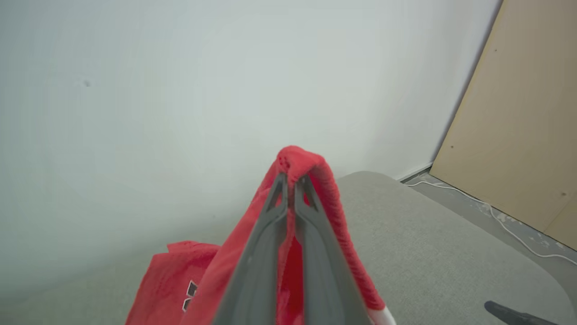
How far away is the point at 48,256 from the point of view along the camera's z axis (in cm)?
35.7

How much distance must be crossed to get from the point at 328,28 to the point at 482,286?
580 millimetres

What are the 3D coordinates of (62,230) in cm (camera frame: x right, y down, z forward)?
(-38.5, 12.5, 35.7)

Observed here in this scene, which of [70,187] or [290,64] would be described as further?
[290,64]

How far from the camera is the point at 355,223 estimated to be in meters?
0.45

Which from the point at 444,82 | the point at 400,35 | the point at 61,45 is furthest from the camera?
the point at 444,82

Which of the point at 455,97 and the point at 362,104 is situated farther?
the point at 455,97

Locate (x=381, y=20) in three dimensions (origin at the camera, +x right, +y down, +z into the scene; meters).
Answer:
(0.254, -0.373, 0.597)

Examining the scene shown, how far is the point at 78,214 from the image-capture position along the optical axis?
14.27 inches

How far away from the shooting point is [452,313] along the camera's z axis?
0.30 metres

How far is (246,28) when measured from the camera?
0.41m

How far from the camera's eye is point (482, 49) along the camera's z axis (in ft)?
3.42

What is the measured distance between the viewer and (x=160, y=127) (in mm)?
386

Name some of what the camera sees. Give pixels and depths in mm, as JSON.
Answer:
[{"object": "tan board", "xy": [518, 126], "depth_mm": 1004}]

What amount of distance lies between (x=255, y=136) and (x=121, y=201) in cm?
28.6

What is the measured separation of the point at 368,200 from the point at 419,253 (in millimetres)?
164

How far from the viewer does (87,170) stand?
0.35 metres

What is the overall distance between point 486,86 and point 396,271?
116.2 cm
